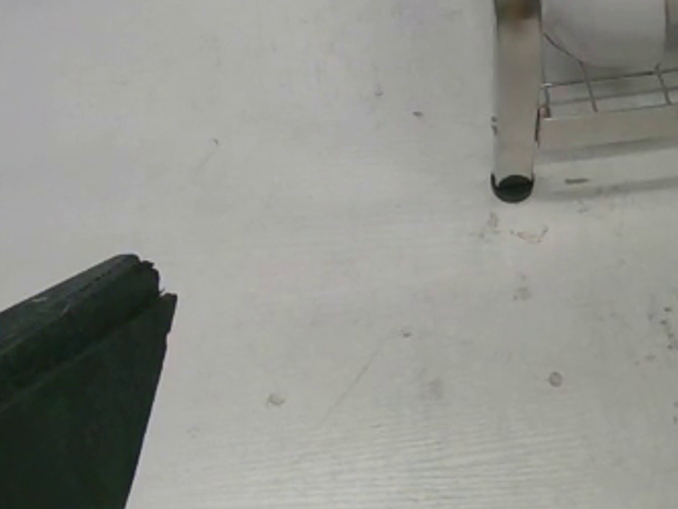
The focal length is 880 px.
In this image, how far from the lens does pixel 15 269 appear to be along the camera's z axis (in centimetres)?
49.3

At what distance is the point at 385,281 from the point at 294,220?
6.2 centimetres

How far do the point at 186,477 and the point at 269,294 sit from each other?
0.10m

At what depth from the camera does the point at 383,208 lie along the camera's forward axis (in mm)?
475

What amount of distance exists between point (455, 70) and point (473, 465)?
22.3 centimetres

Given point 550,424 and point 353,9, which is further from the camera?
point 353,9

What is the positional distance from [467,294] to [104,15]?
0.29 metres

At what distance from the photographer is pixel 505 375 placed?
1.412 feet

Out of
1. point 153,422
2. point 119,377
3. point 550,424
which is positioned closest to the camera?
point 119,377

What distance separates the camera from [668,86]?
478 mm

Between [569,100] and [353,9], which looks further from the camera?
[353,9]

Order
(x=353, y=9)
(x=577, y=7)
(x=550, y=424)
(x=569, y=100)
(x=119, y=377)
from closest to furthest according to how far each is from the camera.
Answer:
(x=119, y=377) → (x=577, y=7) → (x=550, y=424) → (x=569, y=100) → (x=353, y=9)

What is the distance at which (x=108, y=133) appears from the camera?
20.44 inches

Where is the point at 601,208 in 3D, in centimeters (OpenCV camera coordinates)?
(14.0, -2.4, 45.7)

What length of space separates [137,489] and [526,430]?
184 millimetres

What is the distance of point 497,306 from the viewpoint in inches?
17.50

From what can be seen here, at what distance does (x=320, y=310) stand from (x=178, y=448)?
0.09 metres

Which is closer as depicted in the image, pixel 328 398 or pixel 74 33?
pixel 328 398

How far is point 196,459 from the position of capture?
0.44 meters

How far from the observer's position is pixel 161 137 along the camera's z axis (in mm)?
513

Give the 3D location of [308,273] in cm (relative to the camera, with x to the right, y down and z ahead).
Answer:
(-1.4, 0.9, 46.8)

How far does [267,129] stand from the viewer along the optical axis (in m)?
0.51

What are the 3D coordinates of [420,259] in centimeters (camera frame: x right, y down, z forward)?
(4.4, 0.2, 46.1)
